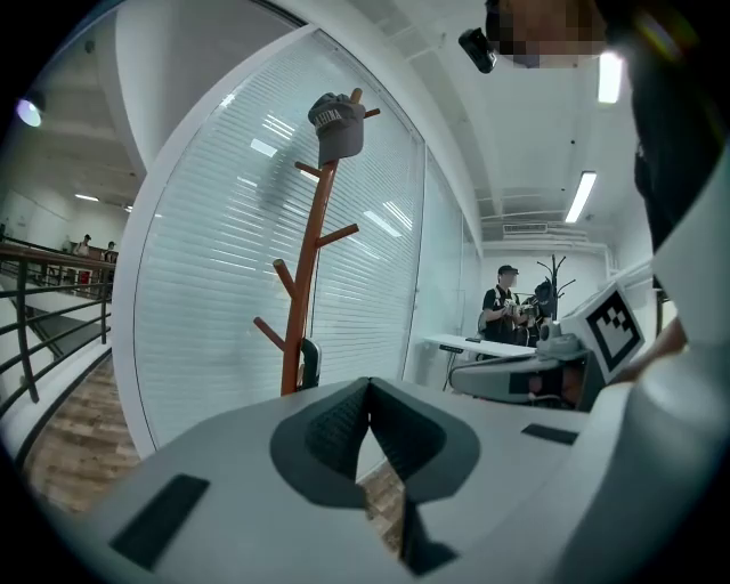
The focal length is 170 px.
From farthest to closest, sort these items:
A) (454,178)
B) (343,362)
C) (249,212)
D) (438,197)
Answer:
(454,178) > (438,197) > (343,362) > (249,212)

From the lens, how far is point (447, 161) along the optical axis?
1408mm

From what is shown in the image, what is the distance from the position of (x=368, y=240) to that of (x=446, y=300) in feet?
3.316

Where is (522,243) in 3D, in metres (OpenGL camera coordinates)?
(2.969, 0.922, -2.504)

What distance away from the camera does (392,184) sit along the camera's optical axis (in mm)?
761

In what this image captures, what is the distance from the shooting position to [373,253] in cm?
67.6

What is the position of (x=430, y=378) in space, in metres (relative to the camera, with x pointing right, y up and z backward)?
(0.522, -0.688, -1.244)

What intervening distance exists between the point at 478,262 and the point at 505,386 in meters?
3.244

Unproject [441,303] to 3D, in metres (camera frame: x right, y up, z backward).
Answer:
(0.602, -0.092, -1.282)

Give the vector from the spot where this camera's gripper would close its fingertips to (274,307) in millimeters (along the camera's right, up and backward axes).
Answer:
(-241, 15, -301)

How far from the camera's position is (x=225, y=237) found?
315mm

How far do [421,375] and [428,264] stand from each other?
76.4 cm

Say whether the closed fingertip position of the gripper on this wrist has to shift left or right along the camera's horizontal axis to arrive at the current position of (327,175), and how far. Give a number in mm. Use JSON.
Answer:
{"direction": "left", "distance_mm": 89}

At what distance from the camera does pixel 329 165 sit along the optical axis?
12.94 inches

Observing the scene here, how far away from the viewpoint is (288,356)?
0.297 meters

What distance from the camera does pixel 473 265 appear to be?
231.5cm

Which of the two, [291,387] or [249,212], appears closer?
[291,387]

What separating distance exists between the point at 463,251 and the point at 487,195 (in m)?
1.778

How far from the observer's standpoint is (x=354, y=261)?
60.3cm

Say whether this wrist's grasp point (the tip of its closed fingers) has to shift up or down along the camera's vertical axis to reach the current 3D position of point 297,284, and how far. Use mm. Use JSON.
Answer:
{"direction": "up", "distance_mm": 68}

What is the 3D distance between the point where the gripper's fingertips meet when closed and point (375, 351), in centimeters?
64.3

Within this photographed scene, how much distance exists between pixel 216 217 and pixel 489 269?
395.0cm

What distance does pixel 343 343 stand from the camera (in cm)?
58.9

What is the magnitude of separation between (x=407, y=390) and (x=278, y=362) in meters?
0.442

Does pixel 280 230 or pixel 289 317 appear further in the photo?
pixel 280 230

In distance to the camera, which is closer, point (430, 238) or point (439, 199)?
point (430, 238)

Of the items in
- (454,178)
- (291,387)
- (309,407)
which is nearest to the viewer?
(309,407)
